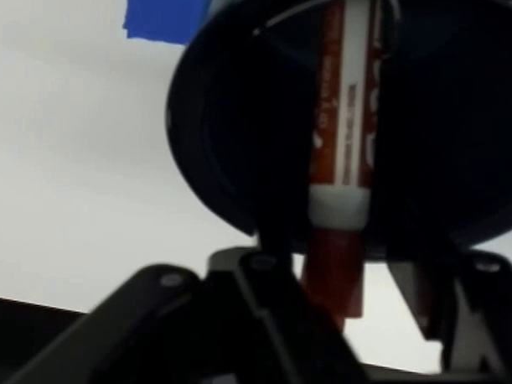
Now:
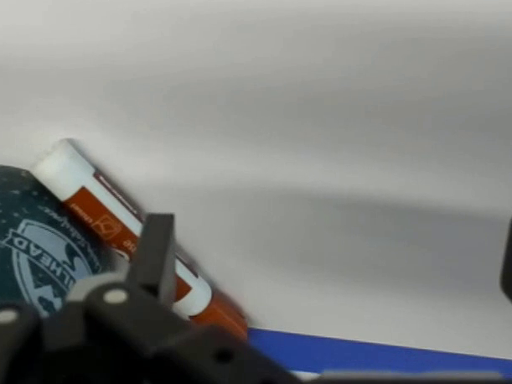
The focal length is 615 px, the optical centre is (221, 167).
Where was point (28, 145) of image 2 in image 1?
out of view
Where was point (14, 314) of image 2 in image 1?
on the gripper
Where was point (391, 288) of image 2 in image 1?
out of view
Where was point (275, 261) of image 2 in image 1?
out of view
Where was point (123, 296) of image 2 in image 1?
on the gripper
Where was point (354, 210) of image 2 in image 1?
out of view
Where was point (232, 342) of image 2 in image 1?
on the gripper
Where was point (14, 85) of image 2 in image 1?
out of view
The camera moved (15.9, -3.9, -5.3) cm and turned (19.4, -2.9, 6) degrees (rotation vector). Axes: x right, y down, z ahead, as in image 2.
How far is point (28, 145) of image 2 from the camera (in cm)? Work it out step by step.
In image 1: out of view, so can't triangulate
Estimated depth ≈ 24.8 cm
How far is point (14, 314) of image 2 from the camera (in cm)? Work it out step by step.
In image 1: it moves with the camera, so can't triangulate
Estimated depth ≈ 10.7 cm
